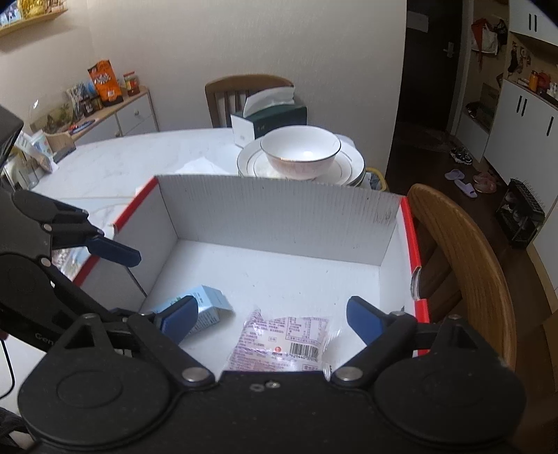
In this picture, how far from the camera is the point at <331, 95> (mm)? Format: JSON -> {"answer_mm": 1081}
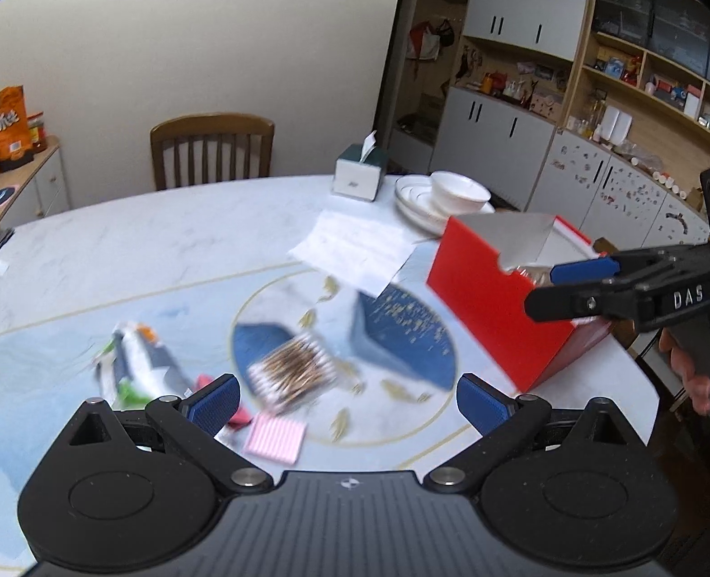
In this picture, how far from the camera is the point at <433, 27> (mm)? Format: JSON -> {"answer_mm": 2376}
